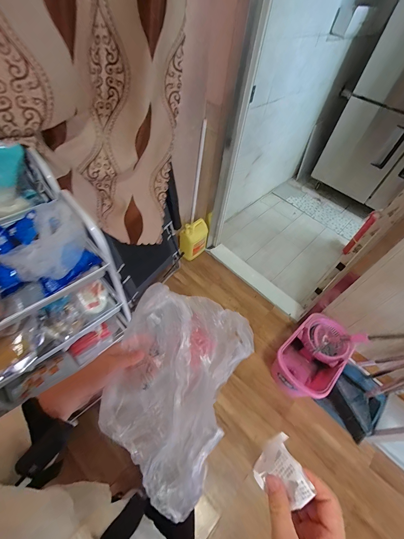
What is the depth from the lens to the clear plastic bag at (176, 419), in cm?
43.6
